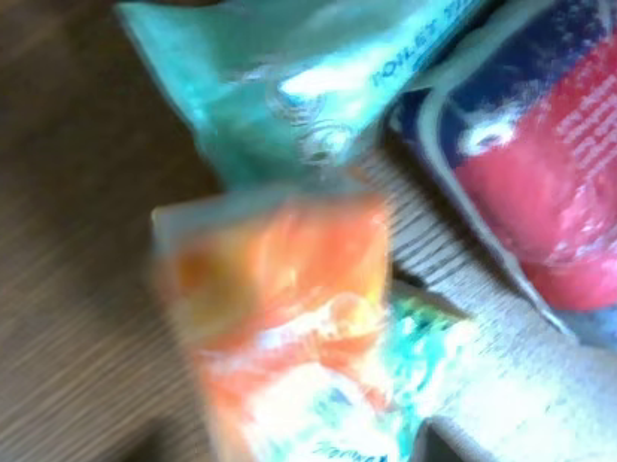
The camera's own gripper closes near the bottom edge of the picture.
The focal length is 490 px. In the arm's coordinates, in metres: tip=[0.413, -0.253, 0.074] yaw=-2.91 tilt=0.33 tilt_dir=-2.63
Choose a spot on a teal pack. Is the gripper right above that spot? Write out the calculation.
Teal pack: at (304, 75)
Going straight down, the gripper lands at: (214, 293)
Offset right in the image ≈ 0.018 m
Offset up in the image ≈ 0.070 m
Image right, in the arm's axes = (cos(yaw), sin(yaw)) = (cos(-2.91), sin(-2.91)) = (-0.973, -0.230)
Image up, in the arm's axes = (-sin(yaw), cos(yaw)) = (0.230, -0.973)
Move = offset right * image right + offset up * image up = 0.018 * (-0.973, -0.230) + 0.070 * (0.230, -0.973) = (-0.001, -0.072) m
Target = tip + move = (0.413, -0.253) + (-0.001, -0.072) = (0.412, -0.325) m
Distance to move = sqrt((-0.001)^2 + (-0.072)^2) = 0.072 m
Lined up (within 0.02 m)? 0.072 >= 0.02, so no
